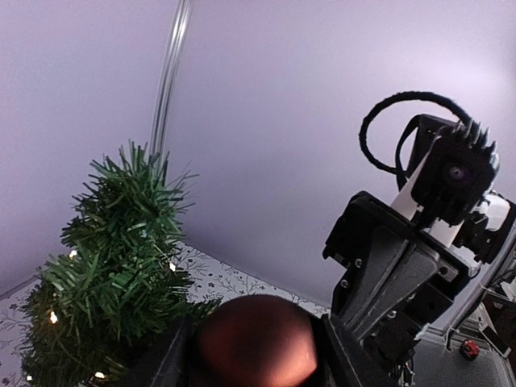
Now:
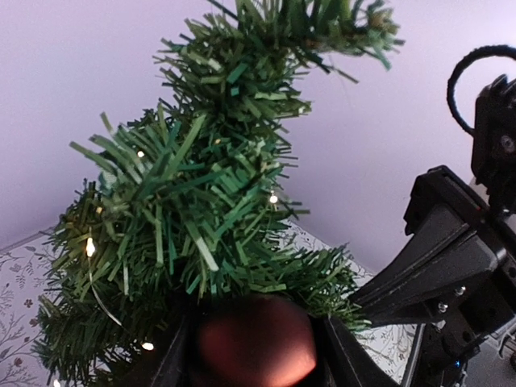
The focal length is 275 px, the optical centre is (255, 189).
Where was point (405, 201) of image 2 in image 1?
[327, 228]
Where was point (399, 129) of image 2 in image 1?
[310, 167]
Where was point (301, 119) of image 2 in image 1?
[220, 168]
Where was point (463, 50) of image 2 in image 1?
[364, 86]
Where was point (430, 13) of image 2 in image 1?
[330, 56]
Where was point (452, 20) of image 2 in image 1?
[352, 60]
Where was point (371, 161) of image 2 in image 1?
[288, 199]
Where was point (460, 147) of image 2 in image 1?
[369, 174]
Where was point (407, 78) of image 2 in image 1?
[313, 120]
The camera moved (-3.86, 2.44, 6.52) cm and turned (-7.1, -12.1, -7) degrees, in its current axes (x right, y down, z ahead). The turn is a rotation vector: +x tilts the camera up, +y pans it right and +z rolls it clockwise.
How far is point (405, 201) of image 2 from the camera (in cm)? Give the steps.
Match in image 1: (327, 228)
Lens distortion: too large to triangulate
Estimated depth: about 57.5 cm
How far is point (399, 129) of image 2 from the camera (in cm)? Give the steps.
Match in image 1: (310, 167)
Lens distortion: too large to triangulate
Estimated depth: about 53.6 cm
